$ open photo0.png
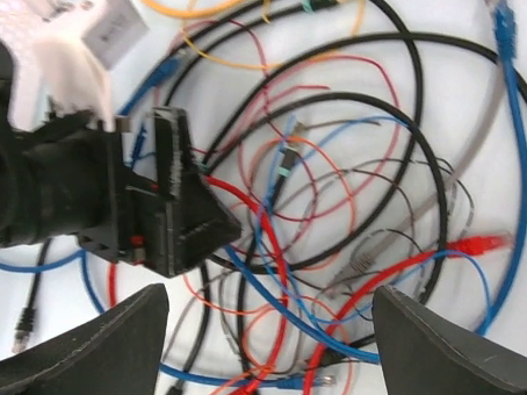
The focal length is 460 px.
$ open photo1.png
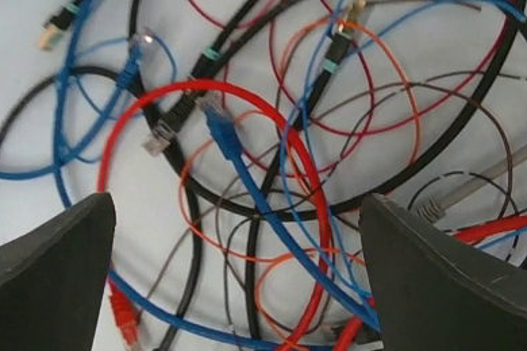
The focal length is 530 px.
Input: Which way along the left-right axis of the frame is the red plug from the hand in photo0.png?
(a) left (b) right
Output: b
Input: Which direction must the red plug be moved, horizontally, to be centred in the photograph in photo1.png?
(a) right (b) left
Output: a
